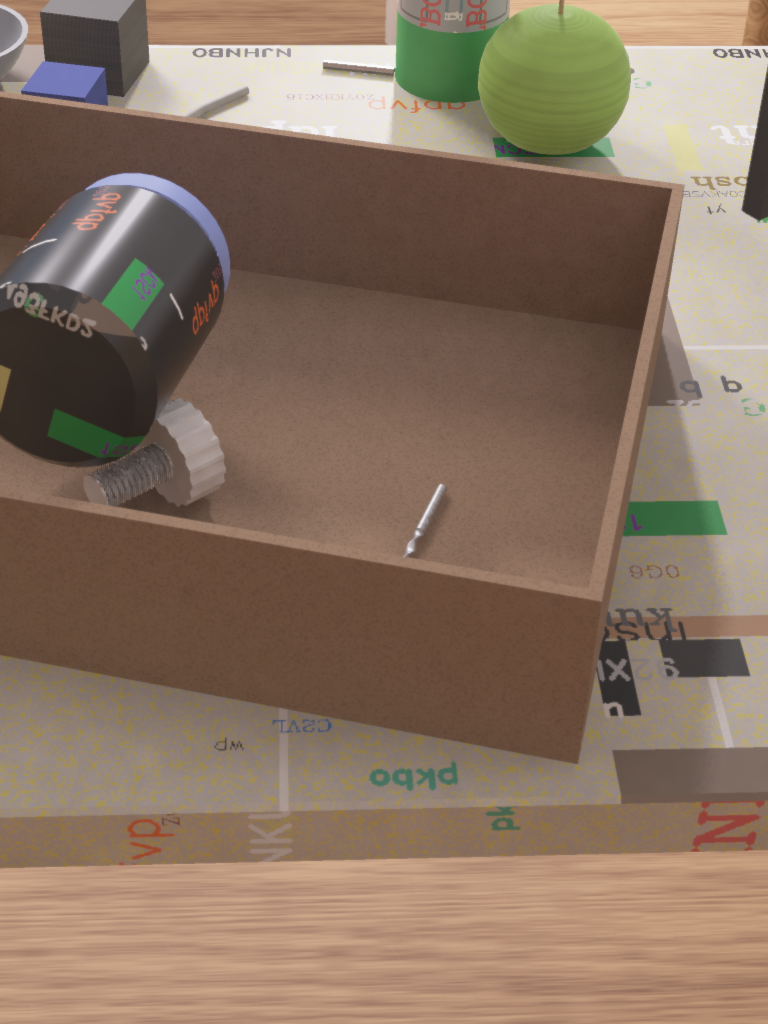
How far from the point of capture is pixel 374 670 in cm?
58.2

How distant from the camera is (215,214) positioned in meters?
0.79

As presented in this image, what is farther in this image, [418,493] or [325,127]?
[325,127]

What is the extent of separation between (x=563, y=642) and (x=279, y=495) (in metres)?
0.17

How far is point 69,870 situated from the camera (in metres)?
1.30

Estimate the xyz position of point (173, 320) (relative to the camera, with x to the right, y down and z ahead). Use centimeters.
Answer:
(-7.5, -6.9, 63.2)

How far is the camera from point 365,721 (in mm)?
599

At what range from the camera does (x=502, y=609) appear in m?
0.55

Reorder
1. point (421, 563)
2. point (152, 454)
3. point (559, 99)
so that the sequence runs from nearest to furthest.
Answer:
point (421, 563), point (152, 454), point (559, 99)

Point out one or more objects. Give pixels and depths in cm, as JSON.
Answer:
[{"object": "cube", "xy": [98, 38], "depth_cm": 91.7}]

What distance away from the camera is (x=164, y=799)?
1.880ft

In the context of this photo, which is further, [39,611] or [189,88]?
[189,88]

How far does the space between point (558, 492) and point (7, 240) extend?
30.1 centimetres

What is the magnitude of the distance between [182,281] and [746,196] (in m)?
0.21

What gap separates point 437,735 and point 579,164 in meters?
0.40

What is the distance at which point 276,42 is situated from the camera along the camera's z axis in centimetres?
234.6

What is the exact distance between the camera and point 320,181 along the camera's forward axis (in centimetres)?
76.7

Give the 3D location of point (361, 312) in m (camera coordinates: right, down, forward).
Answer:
(-0.010, -0.089, 0.783)
